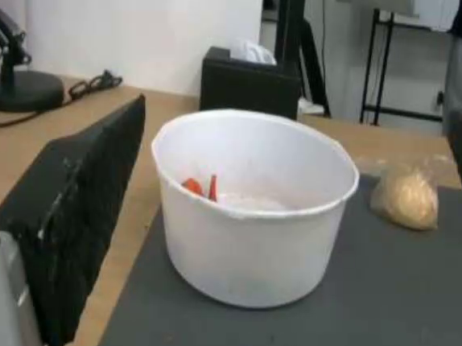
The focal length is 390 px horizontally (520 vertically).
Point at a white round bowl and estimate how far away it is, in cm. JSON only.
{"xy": [253, 249], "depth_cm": 36.1}
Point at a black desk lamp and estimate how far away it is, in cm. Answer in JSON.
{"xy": [11, 90], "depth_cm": 71.9}
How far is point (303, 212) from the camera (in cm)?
35.4
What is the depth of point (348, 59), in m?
2.911
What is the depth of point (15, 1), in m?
0.852
